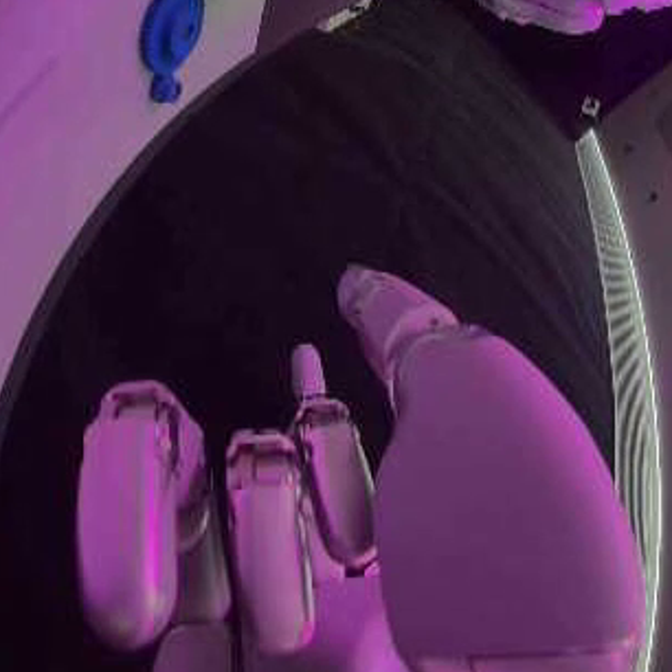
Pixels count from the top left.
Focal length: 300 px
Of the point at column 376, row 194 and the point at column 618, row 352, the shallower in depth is the point at column 376, row 194.
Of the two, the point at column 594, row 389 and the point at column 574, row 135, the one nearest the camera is the point at column 594, row 389.
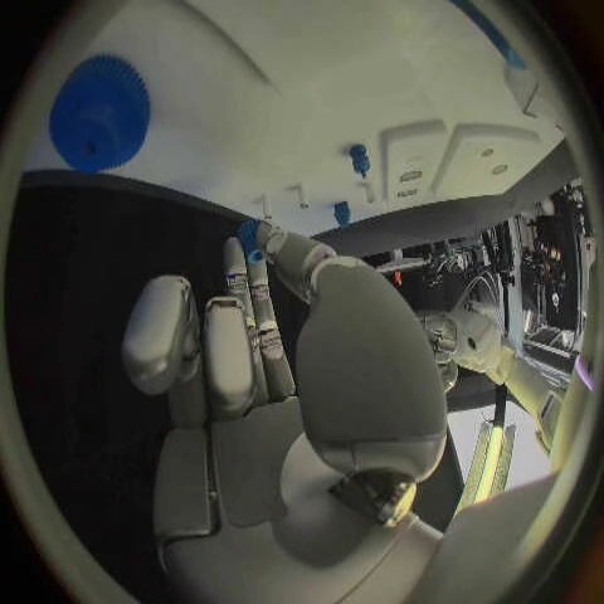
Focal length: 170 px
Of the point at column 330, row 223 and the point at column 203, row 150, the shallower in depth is the point at column 203, row 150.
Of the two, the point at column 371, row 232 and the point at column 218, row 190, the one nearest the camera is the point at column 218, row 190.
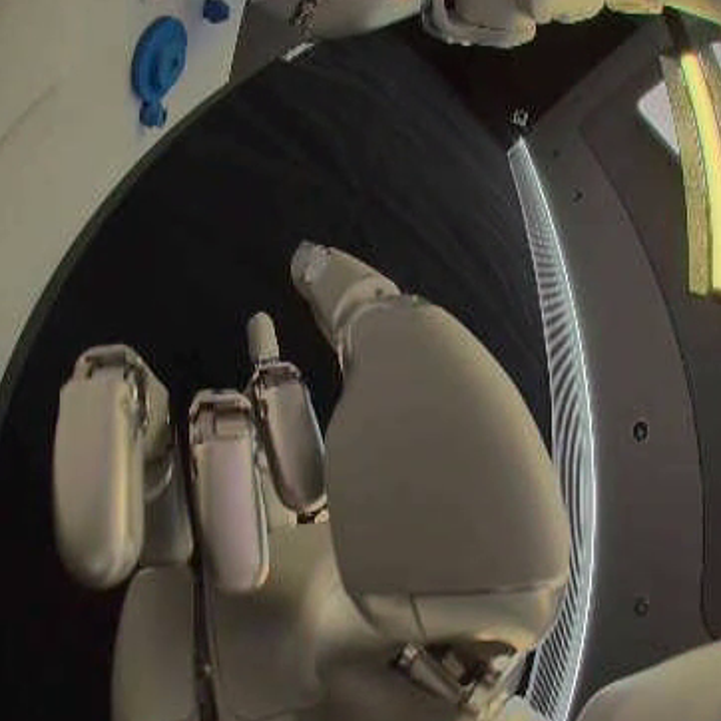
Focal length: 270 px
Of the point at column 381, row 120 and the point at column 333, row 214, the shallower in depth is the point at column 333, row 214.
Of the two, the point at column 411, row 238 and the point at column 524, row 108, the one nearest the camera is the point at column 411, row 238.
